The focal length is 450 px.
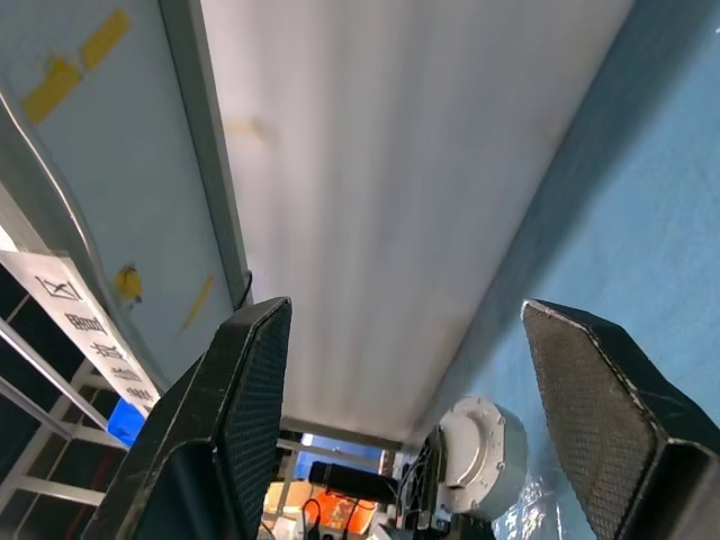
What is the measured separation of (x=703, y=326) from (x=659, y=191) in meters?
0.112

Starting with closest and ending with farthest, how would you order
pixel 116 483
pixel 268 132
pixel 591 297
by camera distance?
pixel 116 483, pixel 591 297, pixel 268 132

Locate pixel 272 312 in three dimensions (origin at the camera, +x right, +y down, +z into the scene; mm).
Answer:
(-17, 8, 89)

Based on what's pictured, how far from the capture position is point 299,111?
581 millimetres

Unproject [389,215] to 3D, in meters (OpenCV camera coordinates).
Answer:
(0.055, -0.091, 0.702)

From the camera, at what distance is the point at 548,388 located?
0.093 meters

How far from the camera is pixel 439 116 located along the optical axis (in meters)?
0.555

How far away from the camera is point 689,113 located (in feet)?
0.964

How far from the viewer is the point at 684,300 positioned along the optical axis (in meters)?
0.255

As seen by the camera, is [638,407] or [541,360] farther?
[541,360]

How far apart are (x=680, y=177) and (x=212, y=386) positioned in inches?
13.05

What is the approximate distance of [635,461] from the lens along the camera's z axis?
0.064 metres

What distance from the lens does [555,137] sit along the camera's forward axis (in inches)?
21.69

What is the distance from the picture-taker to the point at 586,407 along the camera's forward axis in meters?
0.078

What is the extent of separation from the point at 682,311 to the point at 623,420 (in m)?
0.241

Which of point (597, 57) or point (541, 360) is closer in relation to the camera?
point (541, 360)

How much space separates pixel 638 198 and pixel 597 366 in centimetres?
32.2
